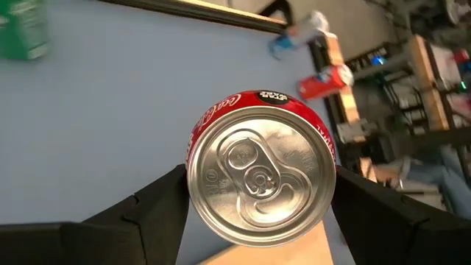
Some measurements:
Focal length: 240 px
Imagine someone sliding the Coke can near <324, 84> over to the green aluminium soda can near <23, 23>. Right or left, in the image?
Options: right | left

left

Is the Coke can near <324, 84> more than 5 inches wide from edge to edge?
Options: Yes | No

No

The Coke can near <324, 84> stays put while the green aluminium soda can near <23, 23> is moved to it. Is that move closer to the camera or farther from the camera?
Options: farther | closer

farther

